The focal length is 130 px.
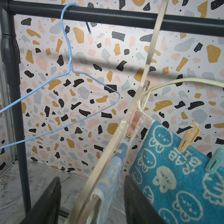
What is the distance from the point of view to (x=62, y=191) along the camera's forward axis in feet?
2.04

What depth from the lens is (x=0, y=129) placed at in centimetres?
60.1

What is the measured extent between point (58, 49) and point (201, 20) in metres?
0.50

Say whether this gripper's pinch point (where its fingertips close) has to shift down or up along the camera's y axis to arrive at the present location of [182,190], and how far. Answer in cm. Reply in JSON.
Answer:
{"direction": "down", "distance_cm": 10.4}

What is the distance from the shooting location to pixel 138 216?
0.07 m

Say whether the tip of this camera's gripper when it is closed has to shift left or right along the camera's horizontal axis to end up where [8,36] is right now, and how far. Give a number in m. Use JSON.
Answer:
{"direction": "left", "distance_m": 0.183}

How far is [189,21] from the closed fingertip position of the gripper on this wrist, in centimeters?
22.7

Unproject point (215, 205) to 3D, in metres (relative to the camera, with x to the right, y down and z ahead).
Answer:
(0.178, 0.154, 0.255)

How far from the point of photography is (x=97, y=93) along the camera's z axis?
57.9 cm

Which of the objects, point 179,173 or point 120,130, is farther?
point 179,173

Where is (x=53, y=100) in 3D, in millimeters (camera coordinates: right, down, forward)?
(-300, -55, 596)

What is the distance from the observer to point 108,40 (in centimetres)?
50.6

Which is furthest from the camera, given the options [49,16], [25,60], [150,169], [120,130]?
[25,60]

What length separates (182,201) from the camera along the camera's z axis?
0.29 m

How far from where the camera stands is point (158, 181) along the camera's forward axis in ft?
1.07

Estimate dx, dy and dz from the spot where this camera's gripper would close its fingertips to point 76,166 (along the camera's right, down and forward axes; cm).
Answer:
(-20.7, 25.6, 63.9)

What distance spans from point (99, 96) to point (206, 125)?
465mm

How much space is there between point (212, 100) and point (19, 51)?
0.67 metres

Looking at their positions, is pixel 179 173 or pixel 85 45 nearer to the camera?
pixel 179 173

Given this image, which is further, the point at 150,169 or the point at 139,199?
the point at 150,169

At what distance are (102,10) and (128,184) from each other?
222 mm

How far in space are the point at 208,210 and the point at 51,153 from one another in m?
0.71

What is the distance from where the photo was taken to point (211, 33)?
19.9 centimetres

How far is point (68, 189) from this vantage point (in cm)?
64.0

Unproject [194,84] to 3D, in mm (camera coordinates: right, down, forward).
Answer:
(314, -103, 547)

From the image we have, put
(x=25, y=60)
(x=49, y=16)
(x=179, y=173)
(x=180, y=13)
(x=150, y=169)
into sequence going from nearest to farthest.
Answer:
(x=49, y=16), (x=179, y=173), (x=150, y=169), (x=180, y=13), (x=25, y=60)

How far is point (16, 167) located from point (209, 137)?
1.00 m
